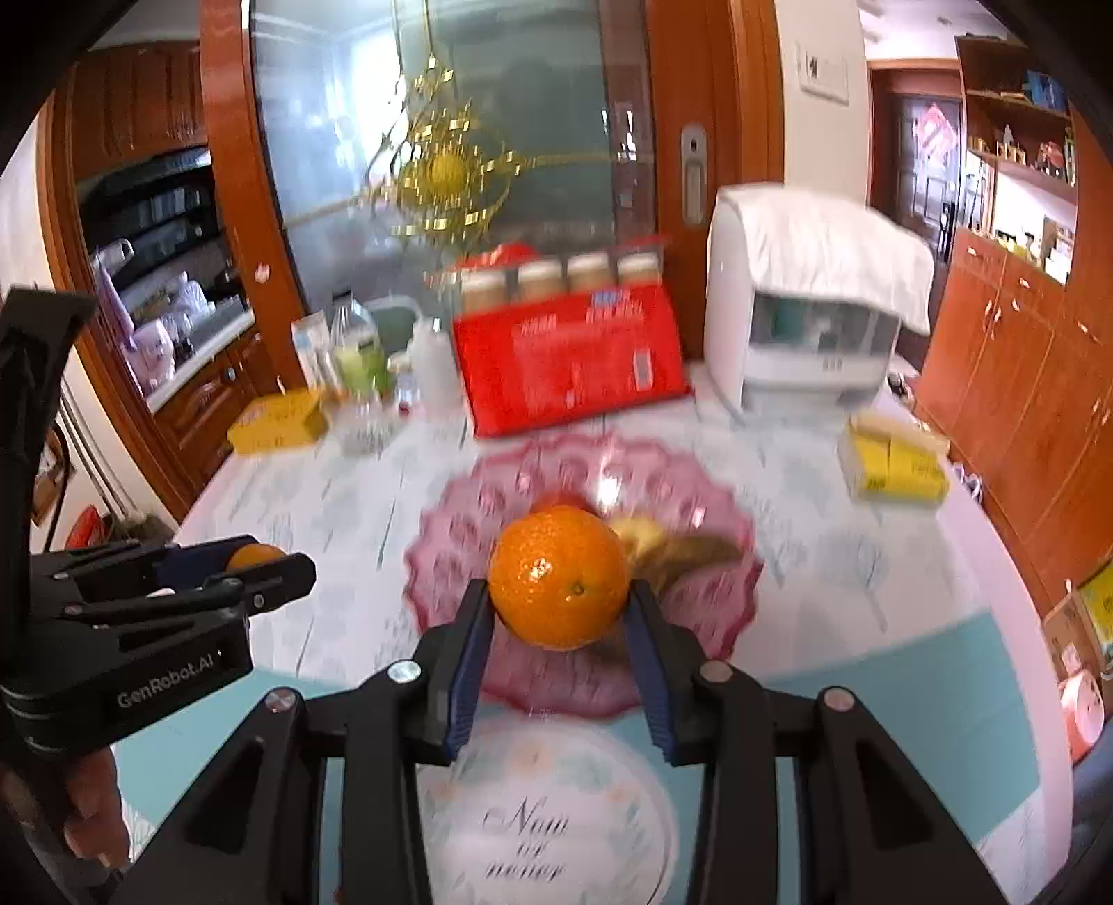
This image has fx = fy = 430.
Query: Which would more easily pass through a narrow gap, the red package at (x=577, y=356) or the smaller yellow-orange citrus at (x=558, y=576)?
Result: the smaller yellow-orange citrus
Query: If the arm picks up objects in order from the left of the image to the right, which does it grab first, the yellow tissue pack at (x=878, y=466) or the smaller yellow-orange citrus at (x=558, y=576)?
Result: the smaller yellow-orange citrus
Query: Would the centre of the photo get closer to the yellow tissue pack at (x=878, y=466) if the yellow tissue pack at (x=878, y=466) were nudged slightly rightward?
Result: no
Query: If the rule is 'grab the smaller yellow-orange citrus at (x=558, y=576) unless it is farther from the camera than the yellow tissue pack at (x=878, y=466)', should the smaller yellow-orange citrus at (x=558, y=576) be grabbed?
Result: yes
